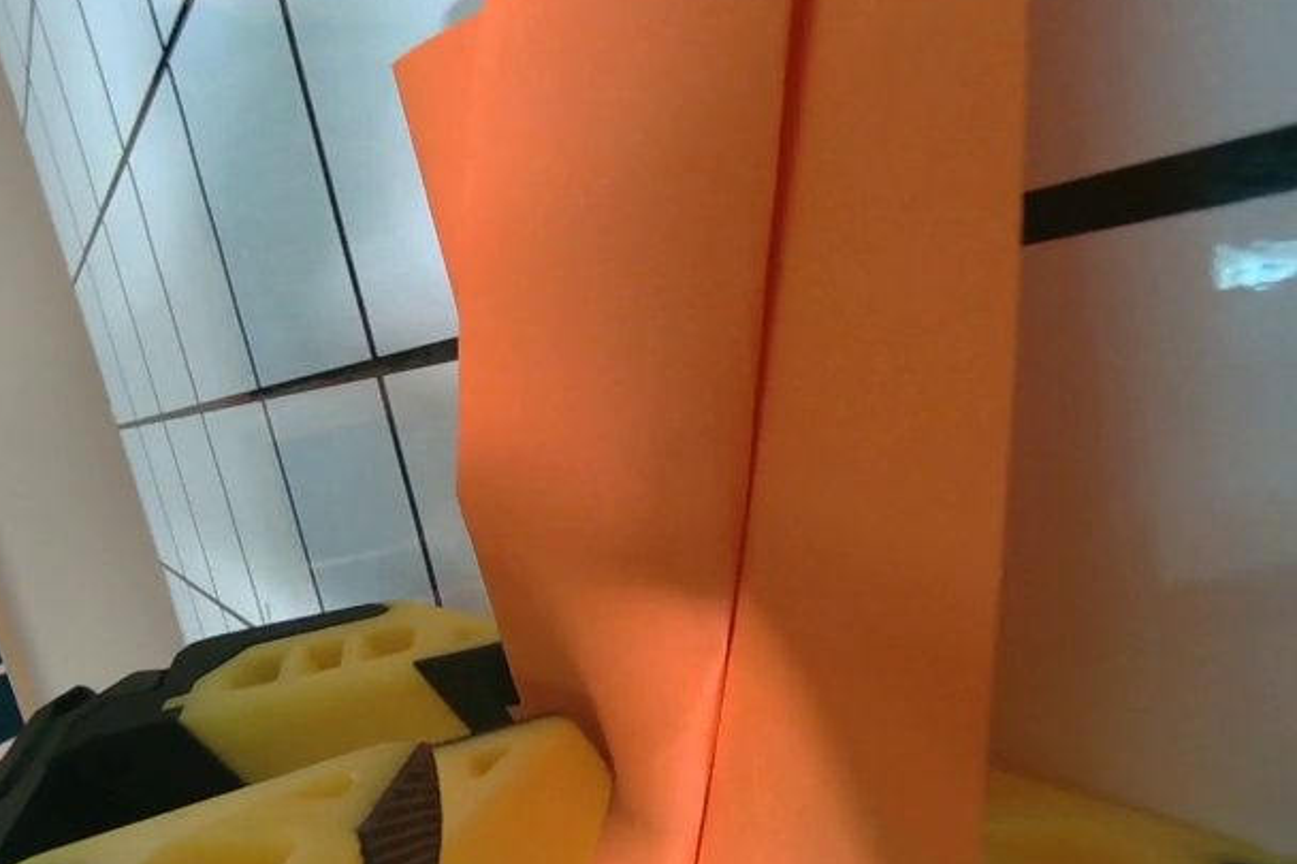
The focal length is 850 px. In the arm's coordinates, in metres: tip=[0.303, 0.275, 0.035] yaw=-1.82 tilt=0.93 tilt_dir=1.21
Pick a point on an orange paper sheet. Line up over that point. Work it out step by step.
Orange paper sheet: at (722, 176)
Going straight down, the gripper lands at: (702, 744)
Offset right in the picture ~ 0.002 m
Offset up in the picture ~ 0.064 m
Picture right, in the arm's axes = (cos(yaw), sin(yaw)) = (cos(-1.82), sin(-1.82)) = (-0.247, -0.969)
Picture up, in the arm's axes = (-sin(yaw), cos(yaw)) = (0.969, -0.247)
Move = offset right * picture right + offset up * picture up = 0.002 * (-0.247, -0.969) + 0.064 * (0.969, -0.247) = (0.062, -0.018) m
Goal = tip + move = (0.303, 0.275) + (0.062, -0.018) = (0.365, 0.257) m
Distance to move = sqrt(0.062**2 + (-0.018)**2) = 0.065 m
Already lined up (within 0.02 m)? 0.065 >= 0.02, so no
